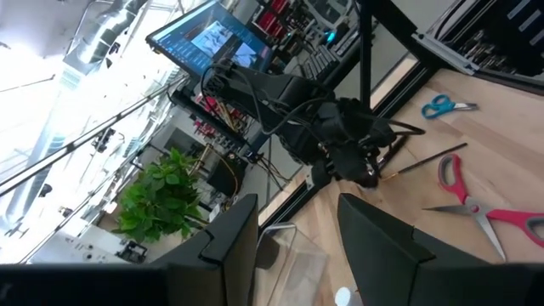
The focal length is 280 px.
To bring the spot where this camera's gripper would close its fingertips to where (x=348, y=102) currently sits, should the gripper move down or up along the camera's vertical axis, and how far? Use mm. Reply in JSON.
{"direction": "up", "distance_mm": 103}

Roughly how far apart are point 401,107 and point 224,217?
681mm

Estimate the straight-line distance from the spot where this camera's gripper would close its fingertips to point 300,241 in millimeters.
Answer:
468

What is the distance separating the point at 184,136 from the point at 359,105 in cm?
516.3

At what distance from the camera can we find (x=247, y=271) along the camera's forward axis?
3.29 inches

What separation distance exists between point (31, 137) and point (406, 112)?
435.8 cm

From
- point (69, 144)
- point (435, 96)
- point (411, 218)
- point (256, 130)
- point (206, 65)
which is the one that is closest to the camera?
point (411, 218)

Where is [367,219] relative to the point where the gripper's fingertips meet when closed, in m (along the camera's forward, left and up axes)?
(-0.029, -0.017, 0.000)

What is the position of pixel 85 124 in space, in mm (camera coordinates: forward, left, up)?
(3985, 2765, 455)

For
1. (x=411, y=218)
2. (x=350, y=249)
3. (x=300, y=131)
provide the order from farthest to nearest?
(x=300, y=131), (x=411, y=218), (x=350, y=249)

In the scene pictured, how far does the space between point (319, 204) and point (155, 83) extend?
15.786 ft

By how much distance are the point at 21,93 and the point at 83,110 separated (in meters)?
0.740

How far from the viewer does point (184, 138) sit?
5.251 metres

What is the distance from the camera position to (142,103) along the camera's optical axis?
183.49 inches

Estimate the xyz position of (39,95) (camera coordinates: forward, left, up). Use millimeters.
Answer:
(3321, 2868, 733)

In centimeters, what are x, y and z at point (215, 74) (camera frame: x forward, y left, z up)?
(57.3, 12.3, 16.9)

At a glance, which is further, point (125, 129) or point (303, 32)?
point (125, 129)

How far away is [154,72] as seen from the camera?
15.247 ft

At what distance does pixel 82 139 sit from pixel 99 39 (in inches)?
55.92

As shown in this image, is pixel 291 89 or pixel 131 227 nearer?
pixel 291 89

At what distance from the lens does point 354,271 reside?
9.1 centimetres

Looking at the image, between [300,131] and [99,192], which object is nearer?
[300,131]

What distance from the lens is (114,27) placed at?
370.0cm

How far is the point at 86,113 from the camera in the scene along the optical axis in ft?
12.792

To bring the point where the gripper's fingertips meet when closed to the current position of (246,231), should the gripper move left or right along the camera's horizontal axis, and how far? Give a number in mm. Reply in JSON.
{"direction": "left", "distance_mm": 18}

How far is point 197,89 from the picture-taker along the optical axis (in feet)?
4.139

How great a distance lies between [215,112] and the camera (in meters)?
1.328
